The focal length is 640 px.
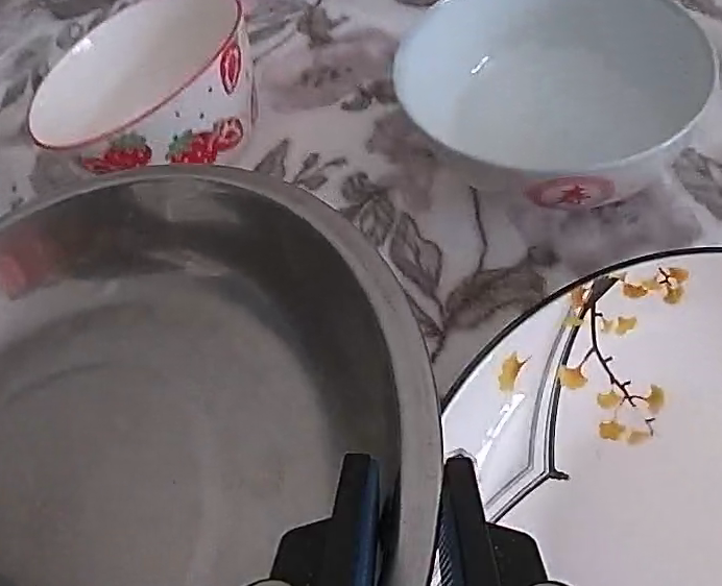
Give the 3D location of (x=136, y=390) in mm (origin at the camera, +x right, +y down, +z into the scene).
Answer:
(-64, 27, 172)

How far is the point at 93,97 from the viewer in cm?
30.7

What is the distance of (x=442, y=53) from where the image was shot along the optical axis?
234 mm

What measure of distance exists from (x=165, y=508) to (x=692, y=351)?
160 mm

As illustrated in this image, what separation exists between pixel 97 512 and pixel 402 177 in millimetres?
173

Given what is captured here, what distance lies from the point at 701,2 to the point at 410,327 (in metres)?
0.271

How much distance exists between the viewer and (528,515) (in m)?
0.173

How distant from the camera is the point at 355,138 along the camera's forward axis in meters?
0.280

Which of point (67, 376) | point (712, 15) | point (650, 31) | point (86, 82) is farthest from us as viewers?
point (86, 82)

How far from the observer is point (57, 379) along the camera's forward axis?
183mm

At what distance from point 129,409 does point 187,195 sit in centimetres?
6.4

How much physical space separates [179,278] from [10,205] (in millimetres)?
217

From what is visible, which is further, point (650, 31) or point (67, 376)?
point (650, 31)

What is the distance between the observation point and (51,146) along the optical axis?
0.246 m

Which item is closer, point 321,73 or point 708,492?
point 708,492

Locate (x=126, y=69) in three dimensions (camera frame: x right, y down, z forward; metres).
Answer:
(-0.127, -0.121, 0.316)

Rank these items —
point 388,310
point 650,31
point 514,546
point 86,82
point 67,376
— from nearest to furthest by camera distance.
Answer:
point 514,546, point 388,310, point 67,376, point 650,31, point 86,82

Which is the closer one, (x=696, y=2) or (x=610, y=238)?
(x=610, y=238)

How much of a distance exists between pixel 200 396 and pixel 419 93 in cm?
13.1

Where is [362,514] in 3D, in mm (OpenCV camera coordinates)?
(0, 35, 96)

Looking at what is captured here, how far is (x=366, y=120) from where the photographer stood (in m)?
0.284

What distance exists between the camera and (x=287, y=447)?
15.2 centimetres

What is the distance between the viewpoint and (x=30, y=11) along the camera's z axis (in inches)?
20.07
